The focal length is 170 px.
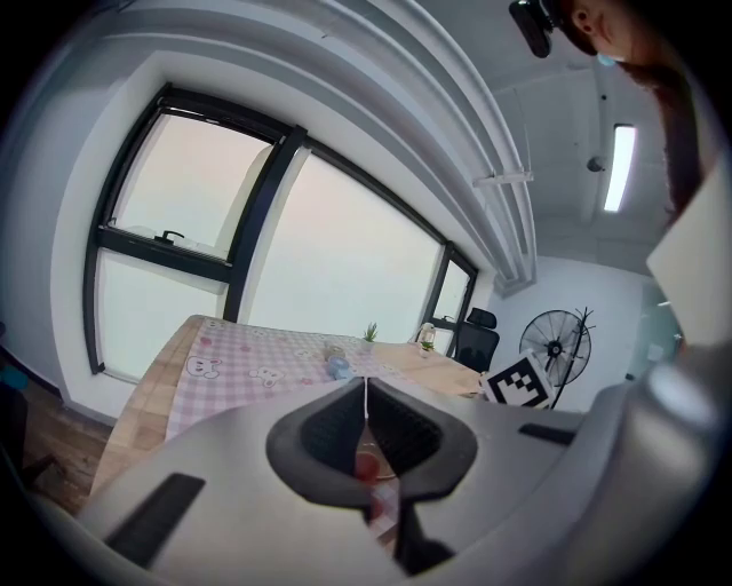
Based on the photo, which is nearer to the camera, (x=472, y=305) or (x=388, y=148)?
(x=388, y=148)

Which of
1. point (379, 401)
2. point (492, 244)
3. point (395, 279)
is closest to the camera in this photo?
point (379, 401)

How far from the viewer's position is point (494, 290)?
234.7 centimetres

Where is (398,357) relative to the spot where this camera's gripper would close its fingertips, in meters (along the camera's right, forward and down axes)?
(0.159, 0.726, 0.274)

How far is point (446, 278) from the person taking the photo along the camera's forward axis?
75.91 inches

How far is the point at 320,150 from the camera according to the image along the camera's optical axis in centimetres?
86.1

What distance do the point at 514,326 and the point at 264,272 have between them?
141.59 inches

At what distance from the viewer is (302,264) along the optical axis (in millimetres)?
1026

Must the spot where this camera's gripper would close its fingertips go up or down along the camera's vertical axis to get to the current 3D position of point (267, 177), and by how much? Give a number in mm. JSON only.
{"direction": "up", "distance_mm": 643}

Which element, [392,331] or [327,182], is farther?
[392,331]

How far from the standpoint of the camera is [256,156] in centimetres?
71.1

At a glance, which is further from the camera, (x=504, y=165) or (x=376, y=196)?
(x=376, y=196)

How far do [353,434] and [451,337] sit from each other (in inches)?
105.09

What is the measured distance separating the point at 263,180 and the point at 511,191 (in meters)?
1.71

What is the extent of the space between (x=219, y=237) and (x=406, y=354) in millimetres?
1212

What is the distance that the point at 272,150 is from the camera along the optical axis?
2.319 feet

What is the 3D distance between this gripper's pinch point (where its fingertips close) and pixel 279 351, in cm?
51.8

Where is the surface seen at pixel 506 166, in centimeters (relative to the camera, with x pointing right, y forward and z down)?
(88.2, 75.6, -79.6)

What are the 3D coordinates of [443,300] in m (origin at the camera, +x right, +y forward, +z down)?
(0.941, 1.986, 0.090)

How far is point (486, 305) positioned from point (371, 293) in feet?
6.01

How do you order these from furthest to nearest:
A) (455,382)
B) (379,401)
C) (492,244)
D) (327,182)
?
1. (492,244)
2. (327,182)
3. (455,382)
4. (379,401)

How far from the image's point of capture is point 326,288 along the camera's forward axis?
1147 millimetres

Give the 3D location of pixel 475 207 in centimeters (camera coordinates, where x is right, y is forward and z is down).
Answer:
(99.5, 132.0, -77.6)

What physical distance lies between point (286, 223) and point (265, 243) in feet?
0.54

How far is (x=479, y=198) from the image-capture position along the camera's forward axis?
1.18 metres

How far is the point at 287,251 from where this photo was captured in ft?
3.15

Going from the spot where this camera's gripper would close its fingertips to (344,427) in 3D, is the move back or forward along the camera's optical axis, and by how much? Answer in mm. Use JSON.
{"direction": "back", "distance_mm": 31}
